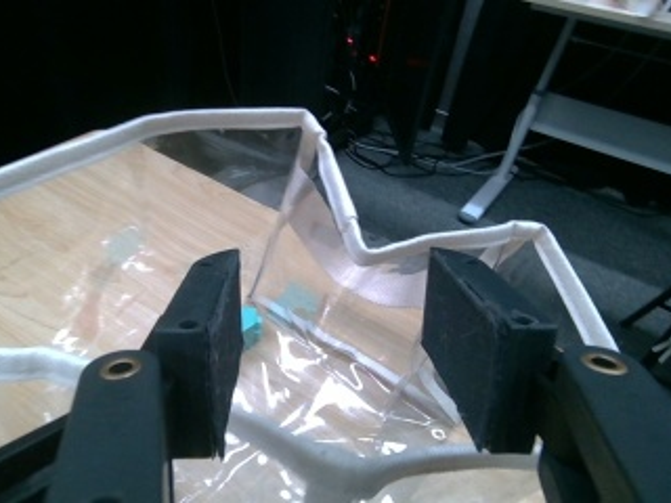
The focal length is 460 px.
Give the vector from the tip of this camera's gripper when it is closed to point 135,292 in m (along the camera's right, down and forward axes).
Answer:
(-0.180, 0.030, 0.284)

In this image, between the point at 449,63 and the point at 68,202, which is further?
the point at 449,63

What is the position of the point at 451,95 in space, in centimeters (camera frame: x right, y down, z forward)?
(50.1, -68.1, 203.2)

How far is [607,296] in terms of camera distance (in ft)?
4.90

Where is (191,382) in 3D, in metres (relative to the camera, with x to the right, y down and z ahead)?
(-0.022, 0.020, 0.069)

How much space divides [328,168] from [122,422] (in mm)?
184

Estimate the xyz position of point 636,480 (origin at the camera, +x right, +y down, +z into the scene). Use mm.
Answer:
(31, 24, 50)

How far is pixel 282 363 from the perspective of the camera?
1.187 ft

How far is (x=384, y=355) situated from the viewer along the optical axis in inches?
15.05

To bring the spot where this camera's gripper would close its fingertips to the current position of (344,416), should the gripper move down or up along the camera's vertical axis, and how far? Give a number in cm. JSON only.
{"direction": "down", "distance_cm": 11.6}

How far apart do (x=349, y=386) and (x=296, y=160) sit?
0.19 metres

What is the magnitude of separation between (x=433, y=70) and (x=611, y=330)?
3.143 ft

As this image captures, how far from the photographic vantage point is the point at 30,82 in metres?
1.23

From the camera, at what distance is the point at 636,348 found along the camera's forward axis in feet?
4.32

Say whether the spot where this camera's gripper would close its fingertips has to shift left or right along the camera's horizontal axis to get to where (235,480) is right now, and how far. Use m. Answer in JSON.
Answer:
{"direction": "left", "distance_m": 0.064}

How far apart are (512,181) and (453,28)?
664 mm

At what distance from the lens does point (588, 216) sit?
72.14 inches

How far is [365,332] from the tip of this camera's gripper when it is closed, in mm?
292

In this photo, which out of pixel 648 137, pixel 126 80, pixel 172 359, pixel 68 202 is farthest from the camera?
pixel 648 137

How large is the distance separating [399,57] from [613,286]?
1.18 meters

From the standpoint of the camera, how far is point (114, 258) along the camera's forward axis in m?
0.42

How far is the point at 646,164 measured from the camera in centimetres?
167.7

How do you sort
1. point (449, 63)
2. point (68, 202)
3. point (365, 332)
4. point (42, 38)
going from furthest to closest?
1. point (449, 63)
2. point (42, 38)
3. point (68, 202)
4. point (365, 332)

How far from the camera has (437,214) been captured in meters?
1.72

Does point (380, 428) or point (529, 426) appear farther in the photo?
point (380, 428)

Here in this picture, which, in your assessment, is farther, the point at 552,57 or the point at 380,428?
the point at 552,57

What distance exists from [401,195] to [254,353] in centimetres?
147.7
